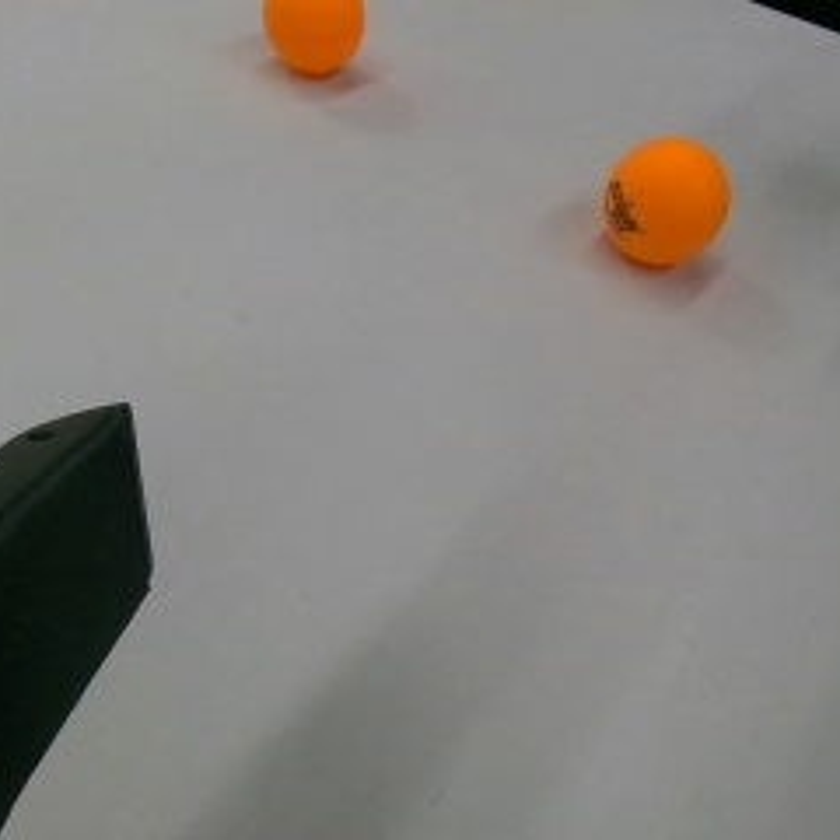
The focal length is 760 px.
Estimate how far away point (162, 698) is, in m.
0.145
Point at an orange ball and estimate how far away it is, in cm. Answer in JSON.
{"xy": [666, 197], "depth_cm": 23.3}
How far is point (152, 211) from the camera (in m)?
0.240
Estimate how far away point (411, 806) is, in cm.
13.8
